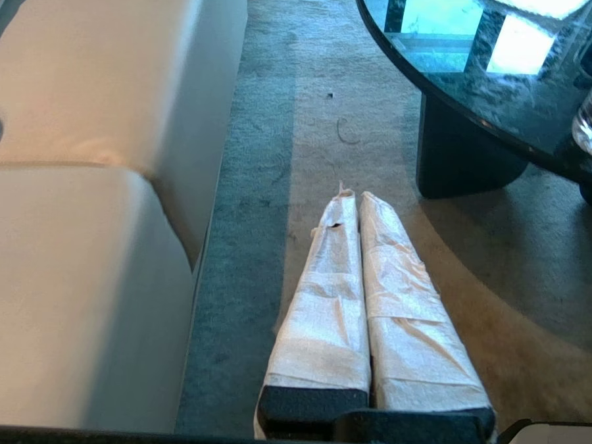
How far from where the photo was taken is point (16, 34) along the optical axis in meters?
0.580

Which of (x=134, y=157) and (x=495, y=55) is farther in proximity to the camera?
(x=495, y=55)

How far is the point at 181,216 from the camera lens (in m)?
0.568

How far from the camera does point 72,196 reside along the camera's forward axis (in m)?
0.440

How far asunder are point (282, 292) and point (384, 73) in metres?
0.745

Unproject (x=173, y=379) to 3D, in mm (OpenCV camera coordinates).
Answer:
(-151, 194, 529)

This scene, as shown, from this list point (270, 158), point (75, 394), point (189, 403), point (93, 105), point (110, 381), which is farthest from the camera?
point (270, 158)

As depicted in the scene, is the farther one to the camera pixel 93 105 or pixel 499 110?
pixel 93 105

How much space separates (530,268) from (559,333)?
13.8 centimetres

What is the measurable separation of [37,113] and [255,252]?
477mm

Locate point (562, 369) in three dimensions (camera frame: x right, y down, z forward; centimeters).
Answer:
(46.7, 25.9, 71.8)

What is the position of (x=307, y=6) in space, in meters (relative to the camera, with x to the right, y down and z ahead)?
(0.040, -0.728, 1.450)

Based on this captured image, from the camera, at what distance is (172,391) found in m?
0.529

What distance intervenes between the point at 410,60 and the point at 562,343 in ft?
1.913

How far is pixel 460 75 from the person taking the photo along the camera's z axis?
1.679ft

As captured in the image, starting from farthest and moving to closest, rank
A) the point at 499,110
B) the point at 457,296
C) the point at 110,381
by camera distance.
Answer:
the point at 457,296 → the point at 499,110 → the point at 110,381

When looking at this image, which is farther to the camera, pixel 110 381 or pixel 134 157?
pixel 134 157

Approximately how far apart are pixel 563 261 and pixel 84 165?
2.849 ft

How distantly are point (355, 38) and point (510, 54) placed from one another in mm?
881

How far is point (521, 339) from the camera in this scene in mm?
755

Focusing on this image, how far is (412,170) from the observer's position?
1.005 metres

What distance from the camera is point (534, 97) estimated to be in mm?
483

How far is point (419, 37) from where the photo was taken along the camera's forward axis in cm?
55.9
